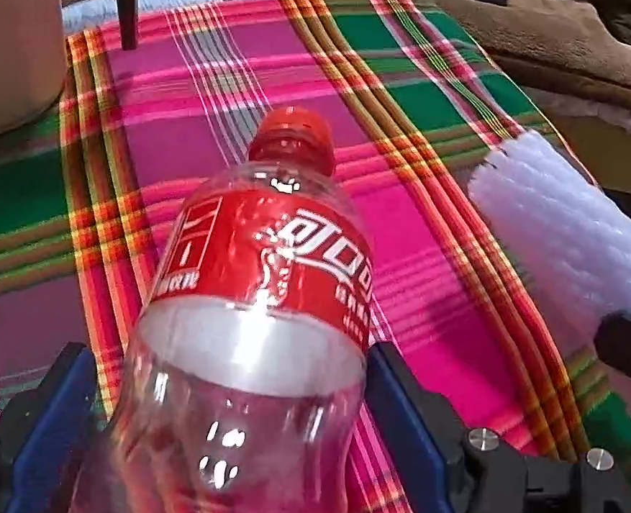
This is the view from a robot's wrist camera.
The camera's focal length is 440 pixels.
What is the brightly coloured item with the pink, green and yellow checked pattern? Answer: A plaid cloth.
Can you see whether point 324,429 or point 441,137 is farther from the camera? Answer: point 441,137
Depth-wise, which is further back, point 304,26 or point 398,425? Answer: point 304,26
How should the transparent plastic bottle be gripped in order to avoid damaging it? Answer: It should be gripped gently and evenly around its body, as its thin plastic walls can be crushed easily.
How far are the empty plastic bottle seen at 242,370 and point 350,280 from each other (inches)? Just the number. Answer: 1.3
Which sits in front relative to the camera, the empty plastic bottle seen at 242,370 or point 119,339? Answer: empty plastic bottle seen at 242,370
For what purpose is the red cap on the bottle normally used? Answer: It is normally used to seal the bottle so that its contents do not spill.
